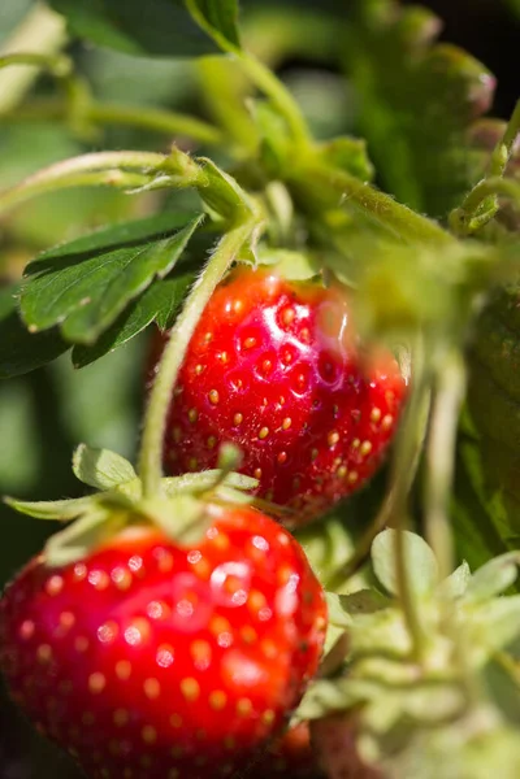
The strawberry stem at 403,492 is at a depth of 17.3 cm.
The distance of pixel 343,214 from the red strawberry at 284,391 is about 3.6 cm.
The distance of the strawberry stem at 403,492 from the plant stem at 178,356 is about 3.0 cm.
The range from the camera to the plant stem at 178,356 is 18.6 cm.
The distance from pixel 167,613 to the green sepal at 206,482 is 1.7 cm.
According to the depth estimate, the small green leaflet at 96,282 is 20.2 cm from the camera.
